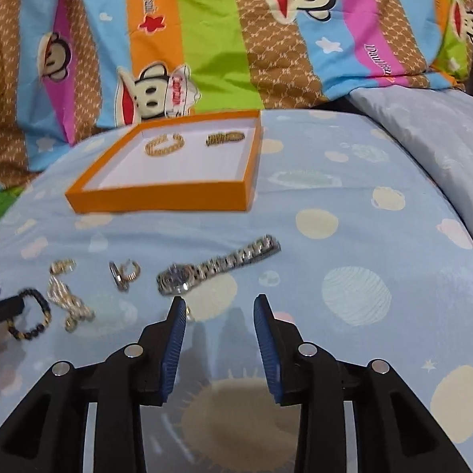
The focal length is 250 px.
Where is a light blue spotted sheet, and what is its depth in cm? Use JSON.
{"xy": [378, 269], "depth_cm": 14.9}
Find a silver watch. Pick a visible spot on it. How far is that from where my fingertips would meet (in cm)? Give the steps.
Where the fingertips would meet: at (221, 311), depth ≈ 12.9 cm
Silver watch: at (179, 278), depth ≈ 17.1 cm
Ahead = object depth − fingertip depth = 17.1 − 12.9 = 4.2 cm
Right of the fingertips ≈ -2.9 cm
Down from the fingertips ≈ -1.2 cm
Straight-line distance = √(ahead² + right² + down²) = √(4.2² + (-2.9)² + (-1.2)²) = 5.2 cm
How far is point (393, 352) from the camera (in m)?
0.11
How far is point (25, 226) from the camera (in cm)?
27.9
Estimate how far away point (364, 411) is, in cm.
5.3
